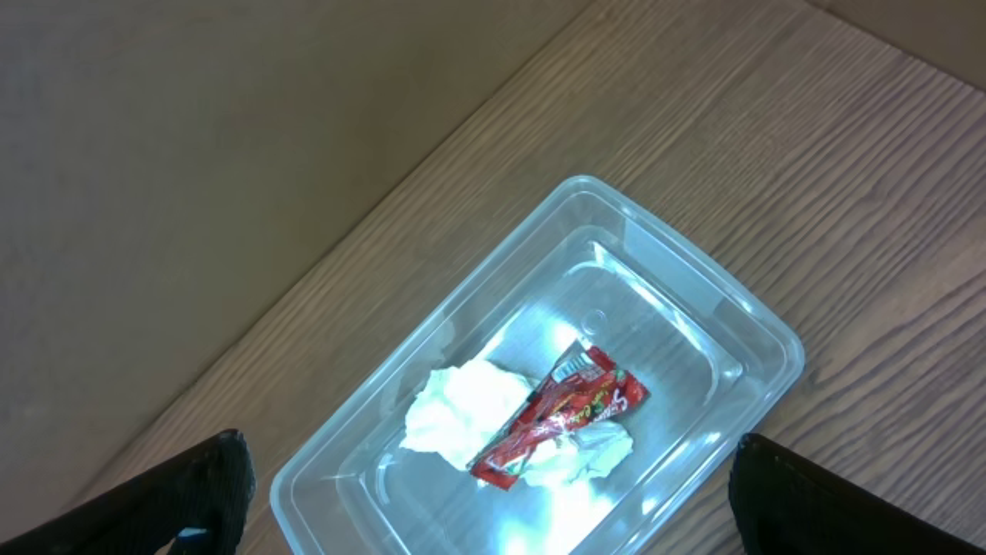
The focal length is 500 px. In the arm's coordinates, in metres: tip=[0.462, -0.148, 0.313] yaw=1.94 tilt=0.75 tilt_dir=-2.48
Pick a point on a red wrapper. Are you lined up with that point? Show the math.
Red wrapper: pixel (587, 392)
Going straight down, the gripper lands at: (591, 431)
Gap right in the picture ~ -0.001 m
Gap up in the picture ~ 0.027 m
Picture right, in the arm's axes = (cos(yaw), sin(yaw)) = (cos(1.94), sin(1.94)) = (-0.361, 0.933)
Picture up, in the arm's axes = (-sin(yaw), cos(yaw)) = (-0.933, -0.361)
Move = gap right * picture right + gap up * picture up = -0.001 * (-0.361, 0.933) + 0.027 * (-0.933, -0.361) = (-0.025, -0.011) m
Goal = tip + move = (0.462, -0.148) + (-0.025, -0.011) = (0.437, -0.159) m
Distance to move = sqrt((-0.025)**2 + (-0.011)**2) = 0.027 m
Lined up (within 0.02 m)? 0.027 >= 0.02, so no
